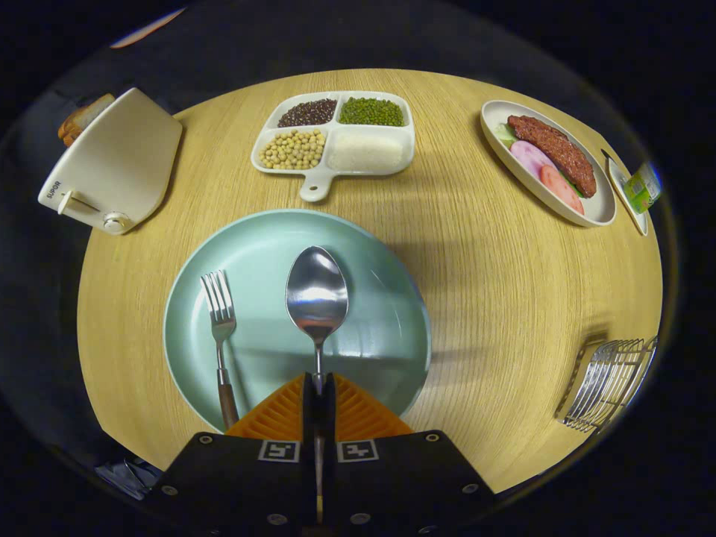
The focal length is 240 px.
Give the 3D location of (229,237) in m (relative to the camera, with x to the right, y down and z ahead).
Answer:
(-0.102, -0.030, 0.175)

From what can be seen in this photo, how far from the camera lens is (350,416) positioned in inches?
3.49

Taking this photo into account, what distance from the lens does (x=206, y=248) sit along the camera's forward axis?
0.17 m

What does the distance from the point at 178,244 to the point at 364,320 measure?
8.43 inches

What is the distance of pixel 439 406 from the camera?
0.523ft

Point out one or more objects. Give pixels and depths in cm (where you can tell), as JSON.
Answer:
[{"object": "pale green plate", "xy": [381, 298], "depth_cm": 17.2}, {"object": "fork", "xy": [221, 328], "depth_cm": 17.2}, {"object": "white toaster", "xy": [116, 168]}, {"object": "steel spoon", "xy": [317, 294], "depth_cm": 15.9}, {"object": "wire cutlery holder", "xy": [608, 384]}, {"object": "small green packet", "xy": [644, 186]}]

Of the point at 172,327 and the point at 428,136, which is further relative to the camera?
the point at 428,136

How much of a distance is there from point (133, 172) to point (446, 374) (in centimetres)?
38.6

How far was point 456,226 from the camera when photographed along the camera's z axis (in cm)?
19.1

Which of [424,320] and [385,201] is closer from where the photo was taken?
[424,320]

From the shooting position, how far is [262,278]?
18.5 cm

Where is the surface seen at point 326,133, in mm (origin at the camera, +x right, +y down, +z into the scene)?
(-26, -160, 215)

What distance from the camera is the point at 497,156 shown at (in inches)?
8.03

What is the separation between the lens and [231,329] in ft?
0.57

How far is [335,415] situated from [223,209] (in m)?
0.23

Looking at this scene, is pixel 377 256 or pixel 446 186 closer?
pixel 377 256

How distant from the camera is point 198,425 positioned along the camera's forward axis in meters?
0.16

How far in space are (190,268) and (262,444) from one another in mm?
170
